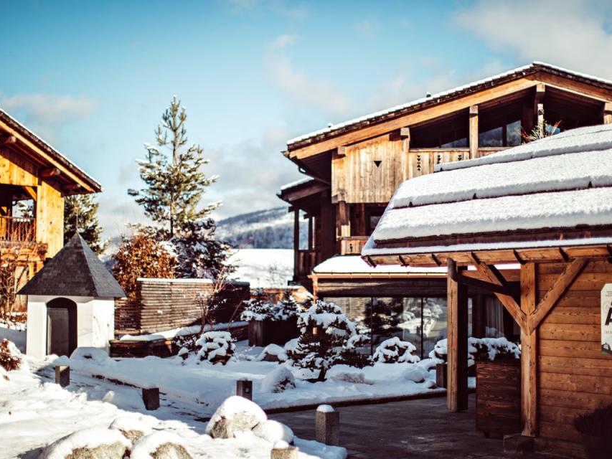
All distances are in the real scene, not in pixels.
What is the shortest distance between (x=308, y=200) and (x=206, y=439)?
839 inches

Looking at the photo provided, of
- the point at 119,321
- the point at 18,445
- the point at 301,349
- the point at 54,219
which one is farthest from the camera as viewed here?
the point at 54,219

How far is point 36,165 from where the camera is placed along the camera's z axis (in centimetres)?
2954

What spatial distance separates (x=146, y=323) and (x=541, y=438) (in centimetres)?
1540

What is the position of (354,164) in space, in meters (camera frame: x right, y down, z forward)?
(1.76, -2.37, 26.26)

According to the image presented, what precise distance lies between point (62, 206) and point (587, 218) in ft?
81.8

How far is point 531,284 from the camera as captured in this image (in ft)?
37.8

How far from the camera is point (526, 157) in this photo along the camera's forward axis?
13123mm

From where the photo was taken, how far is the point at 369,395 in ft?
55.5

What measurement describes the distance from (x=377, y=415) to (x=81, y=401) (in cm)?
603

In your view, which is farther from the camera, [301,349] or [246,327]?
[246,327]

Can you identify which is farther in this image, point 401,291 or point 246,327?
point 246,327

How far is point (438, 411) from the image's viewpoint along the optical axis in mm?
15321

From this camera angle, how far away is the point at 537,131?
25433 mm

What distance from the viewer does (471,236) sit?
11267mm

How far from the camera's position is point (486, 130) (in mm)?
28217

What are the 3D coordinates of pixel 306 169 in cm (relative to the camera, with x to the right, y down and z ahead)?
(0, -233, 2798)

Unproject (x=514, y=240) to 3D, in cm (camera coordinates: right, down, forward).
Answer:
(312, 17, 1072)

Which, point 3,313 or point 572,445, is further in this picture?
point 3,313

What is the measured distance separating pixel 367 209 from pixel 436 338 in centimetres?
592

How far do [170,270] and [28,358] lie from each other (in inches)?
386

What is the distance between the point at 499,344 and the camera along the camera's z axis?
18.8 metres

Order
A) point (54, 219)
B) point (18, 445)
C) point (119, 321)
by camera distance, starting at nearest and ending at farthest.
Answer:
1. point (18, 445)
2. point (119, 321)
3. point (54, 219)
